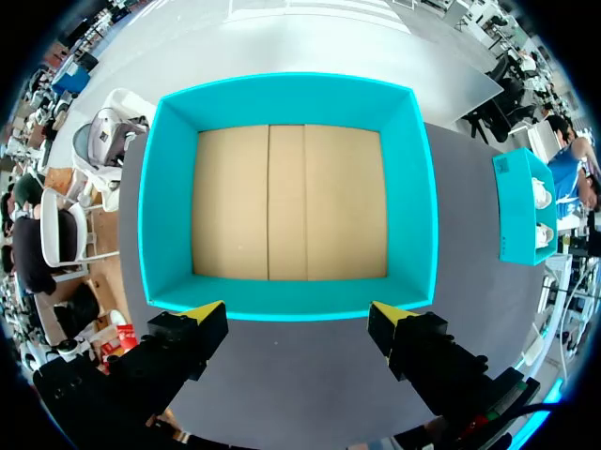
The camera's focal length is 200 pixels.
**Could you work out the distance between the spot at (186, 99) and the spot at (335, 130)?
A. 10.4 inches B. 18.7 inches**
A. 10.4 inches

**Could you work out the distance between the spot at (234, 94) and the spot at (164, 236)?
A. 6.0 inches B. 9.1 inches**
B. 9.1 inches

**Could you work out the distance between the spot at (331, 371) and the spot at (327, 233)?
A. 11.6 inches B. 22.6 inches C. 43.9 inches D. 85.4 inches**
A. 11.6 inches

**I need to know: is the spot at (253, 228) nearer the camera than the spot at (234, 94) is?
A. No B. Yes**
A. No

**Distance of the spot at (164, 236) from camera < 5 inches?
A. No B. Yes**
A. No

